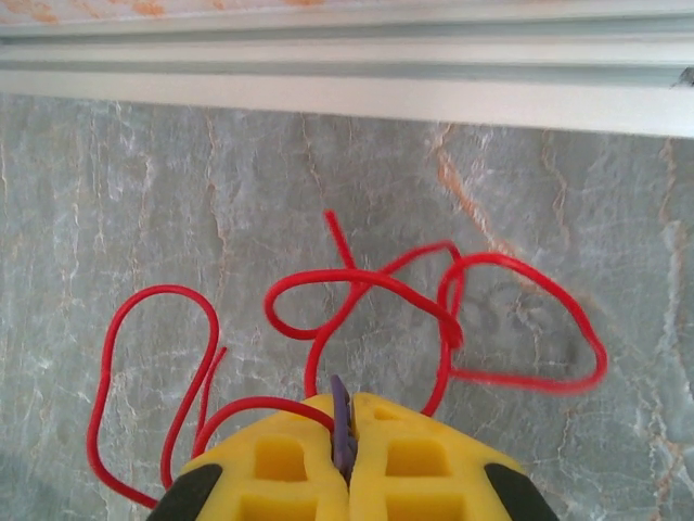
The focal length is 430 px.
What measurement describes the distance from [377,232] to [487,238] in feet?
0.147

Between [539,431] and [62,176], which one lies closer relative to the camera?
[539,431]

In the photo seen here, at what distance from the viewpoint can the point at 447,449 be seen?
68 mm

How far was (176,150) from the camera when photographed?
234 mm

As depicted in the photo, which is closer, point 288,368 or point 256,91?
point 288,368

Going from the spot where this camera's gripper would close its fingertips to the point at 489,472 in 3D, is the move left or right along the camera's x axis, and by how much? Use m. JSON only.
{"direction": "right", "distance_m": 0.020}

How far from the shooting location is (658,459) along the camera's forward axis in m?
0.132

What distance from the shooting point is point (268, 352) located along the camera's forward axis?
7.64 inches

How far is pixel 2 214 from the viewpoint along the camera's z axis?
29.5 centimetres

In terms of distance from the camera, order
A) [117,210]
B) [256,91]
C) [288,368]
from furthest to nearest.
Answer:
1. [117,210]
2. [256,91]
3. [288,368]

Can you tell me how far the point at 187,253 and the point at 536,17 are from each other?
204mm

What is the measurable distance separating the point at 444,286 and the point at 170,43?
245mm

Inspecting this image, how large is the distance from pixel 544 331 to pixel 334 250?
90mm

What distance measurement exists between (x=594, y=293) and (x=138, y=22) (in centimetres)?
36.4

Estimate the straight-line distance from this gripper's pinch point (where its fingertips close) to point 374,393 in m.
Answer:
0.081

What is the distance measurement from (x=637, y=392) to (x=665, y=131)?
88mm

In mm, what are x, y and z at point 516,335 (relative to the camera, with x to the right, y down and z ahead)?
(60, 28, 153)

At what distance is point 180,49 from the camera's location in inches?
10.56

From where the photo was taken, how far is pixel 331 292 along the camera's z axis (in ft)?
0.606

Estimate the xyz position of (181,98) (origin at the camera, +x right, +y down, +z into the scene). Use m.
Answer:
(-0.096, -0.090, 0.238)

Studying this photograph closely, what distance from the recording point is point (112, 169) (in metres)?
0.254

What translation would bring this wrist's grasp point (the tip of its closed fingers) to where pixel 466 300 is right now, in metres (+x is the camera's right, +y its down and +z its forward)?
(0.044, -0.019, 0.068)

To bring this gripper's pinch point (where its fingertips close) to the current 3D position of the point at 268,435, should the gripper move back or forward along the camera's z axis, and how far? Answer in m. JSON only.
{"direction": "back", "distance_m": 0.021}

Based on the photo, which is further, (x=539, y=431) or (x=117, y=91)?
(x=117, y=91)

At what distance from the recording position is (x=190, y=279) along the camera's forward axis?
0.716ft

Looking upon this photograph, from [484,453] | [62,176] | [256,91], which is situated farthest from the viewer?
[62,176]

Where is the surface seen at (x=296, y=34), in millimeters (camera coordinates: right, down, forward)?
(-31, -126, 239)
